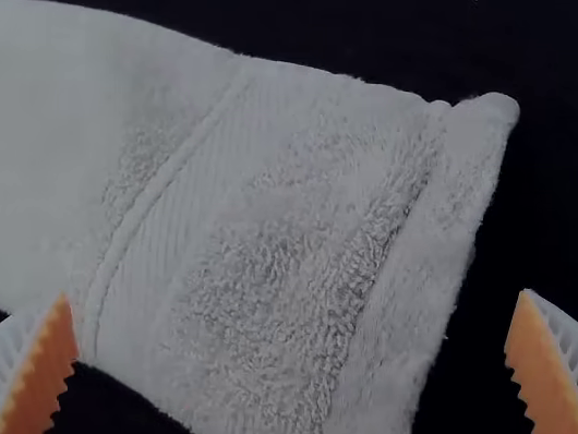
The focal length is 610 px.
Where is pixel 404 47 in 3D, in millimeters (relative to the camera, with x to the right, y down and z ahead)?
(36, -53, 178)

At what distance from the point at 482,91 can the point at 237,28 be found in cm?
9.0

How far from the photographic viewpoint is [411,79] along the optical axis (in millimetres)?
174

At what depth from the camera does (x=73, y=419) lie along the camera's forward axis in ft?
0.63

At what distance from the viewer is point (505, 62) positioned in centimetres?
16.5

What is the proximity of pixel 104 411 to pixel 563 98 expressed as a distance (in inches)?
7.04

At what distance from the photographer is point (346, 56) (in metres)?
0.18

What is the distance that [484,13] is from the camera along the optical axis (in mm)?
171

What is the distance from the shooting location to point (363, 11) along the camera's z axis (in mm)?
187

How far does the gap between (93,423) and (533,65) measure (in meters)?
0.19

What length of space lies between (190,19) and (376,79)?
0.266ft

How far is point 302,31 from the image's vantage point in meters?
0.19

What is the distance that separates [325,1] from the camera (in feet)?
0.64

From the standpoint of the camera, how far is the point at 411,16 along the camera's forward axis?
0.18 metres

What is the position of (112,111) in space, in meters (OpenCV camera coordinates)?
(-0.061, -0.036, 0.197)

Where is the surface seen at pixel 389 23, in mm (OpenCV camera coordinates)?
(32, -62, 182)

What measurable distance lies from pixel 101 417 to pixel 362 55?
0.15 meters
